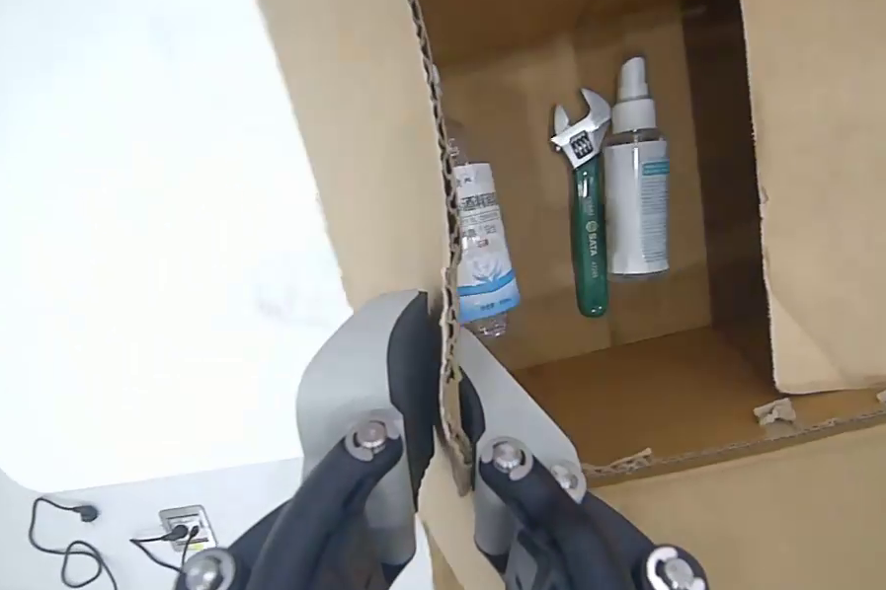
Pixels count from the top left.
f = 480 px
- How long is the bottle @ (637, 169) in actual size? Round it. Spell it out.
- five inches
